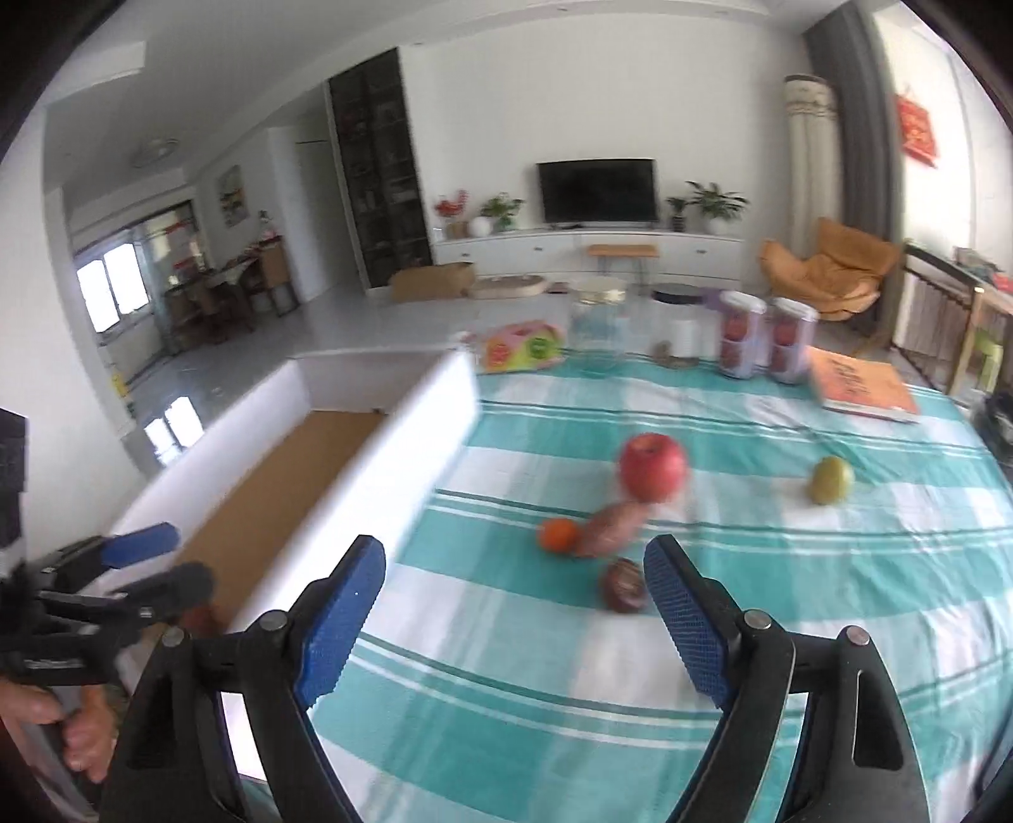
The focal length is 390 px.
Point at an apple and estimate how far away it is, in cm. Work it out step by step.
Position in the image: (652, 461)
Edge pixels: (653, 432), (653, 502)
Span in the image = 502 - 432 = 70 px
Real span: about 6.3 cm
Depth = focal length * real span / span in the image = 390 * 6.3 / 70 = 35.1 cm
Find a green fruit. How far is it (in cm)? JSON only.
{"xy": [831, 481], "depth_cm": 28.6}
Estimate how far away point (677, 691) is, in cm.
19.9
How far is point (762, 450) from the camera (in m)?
0.369
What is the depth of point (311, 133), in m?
3.007
